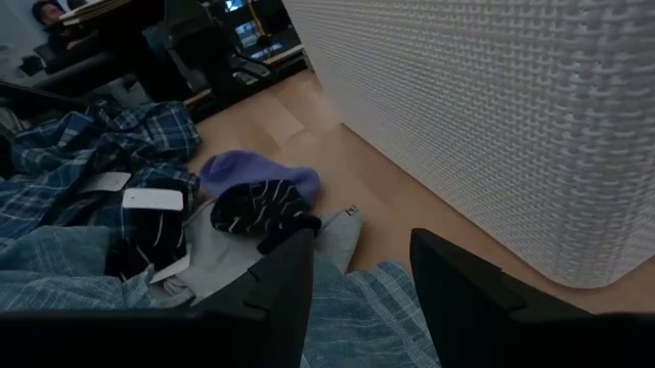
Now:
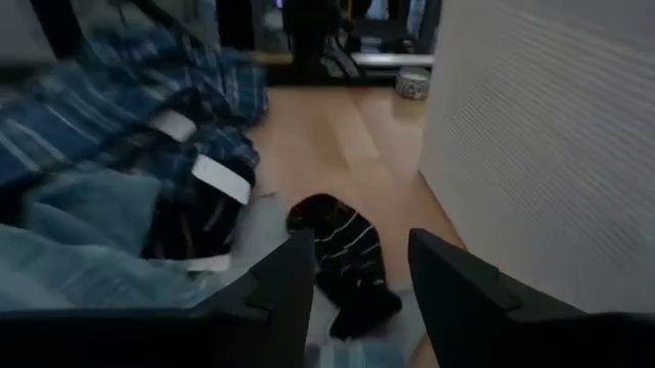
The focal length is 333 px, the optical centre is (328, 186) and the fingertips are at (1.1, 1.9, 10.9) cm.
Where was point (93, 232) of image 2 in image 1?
[42, 274]
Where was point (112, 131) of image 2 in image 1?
[47, 206]
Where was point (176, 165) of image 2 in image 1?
[119, 209]
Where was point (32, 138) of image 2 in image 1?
out of view
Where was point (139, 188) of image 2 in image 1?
[79, 234]
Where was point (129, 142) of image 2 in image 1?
[73, 209]
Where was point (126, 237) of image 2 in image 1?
[77, 271]
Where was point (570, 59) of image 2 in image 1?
out of view
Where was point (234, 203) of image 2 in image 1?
[172, 213]
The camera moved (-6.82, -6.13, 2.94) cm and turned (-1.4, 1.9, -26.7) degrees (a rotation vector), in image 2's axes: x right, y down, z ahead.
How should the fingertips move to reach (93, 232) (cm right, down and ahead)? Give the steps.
Match in image 1: (42, 274)
Lens distortion: small
With the camera's turn undone = (42, 274) rotated by (1.4, -1.9, 26.7) degrees = (15, 124)
Shift in y = 124 - 232 = -108 px
Pixels from centre = 124 - 186 = -62 px
Depth = (focal length * move down - pixels from centre * move ahead) / shift = (333 * (-6.13) - (-62) * 2.94) / (-108) = (-2041.29 - (-182.28)) / (-108) = -1859.01 / (-108) = 17.2 cm
Right of the camera: about -12.3 cm
Down from the camera: about 2.4 cm
From the fingertips = (right, down, depth) - fingertips = (-12.3, 2.4, 17.2) - (1.1, 1.9, 10.9) = (-13.4, 0.5, 6.3) cm
Is that point where the fingertips would close? no
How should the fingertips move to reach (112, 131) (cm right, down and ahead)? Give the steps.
Match in image 1: (47, 206)
Lens distortion: small
With the camera's turn undone = (47, 206) rotated by (1.4, -1.9, 26.7) degrees = (51, 64)
Shift in y = 64 - 131 = -67 px
Pixels from centre = 64 - 186 = -122 px
Depth = (focal length * move down - pixels from centre * move ahead) / shift = (333 * (-6.13) - (-122) * 2.94) / (-67) = (-2041.29 - (-358.68)) / (-67) = -1682.61 / (-67) = 25.1 cm
Right of the camera: about -16.5 cm
Down from the camera: about -4.2 cm
From the fingertips = (right, down, depth) - fingertips = (-16.5, -4.2, 25.1) - (1.1, 1.9, 10.9) = (-17.6, -6.1, 14.2) cm
Is that point where the fingertips would close? no
